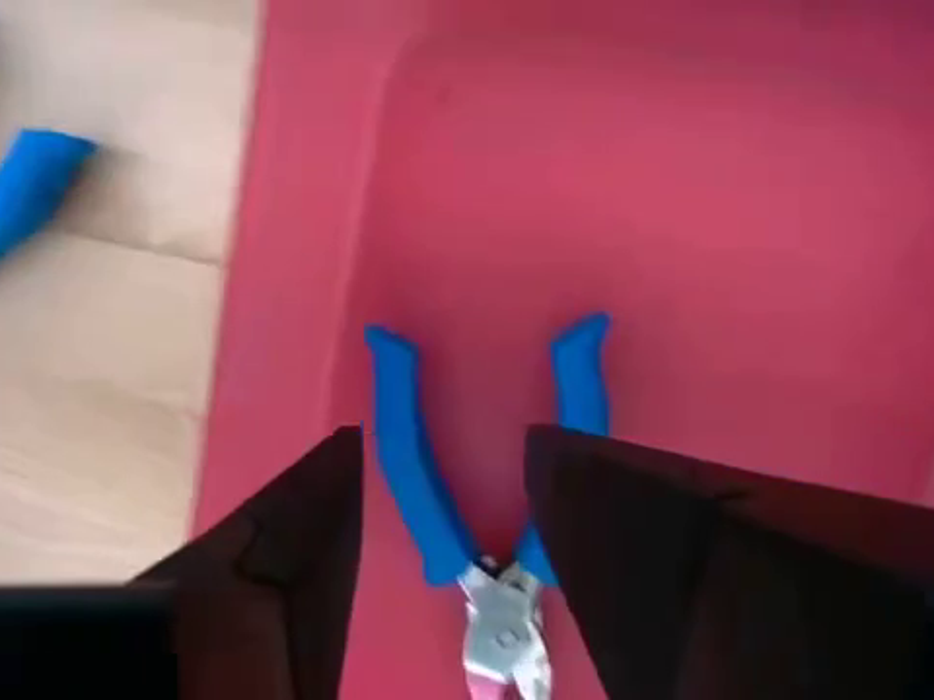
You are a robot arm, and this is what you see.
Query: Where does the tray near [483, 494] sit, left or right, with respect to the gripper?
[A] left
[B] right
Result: [B] right
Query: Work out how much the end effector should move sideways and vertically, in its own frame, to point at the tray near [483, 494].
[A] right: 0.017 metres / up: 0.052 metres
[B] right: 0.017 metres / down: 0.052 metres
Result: [B] right: 0.017 metres / down: 0.052 metres
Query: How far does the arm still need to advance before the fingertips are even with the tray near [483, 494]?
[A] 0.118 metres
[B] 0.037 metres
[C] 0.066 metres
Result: [C] 0.066 metres
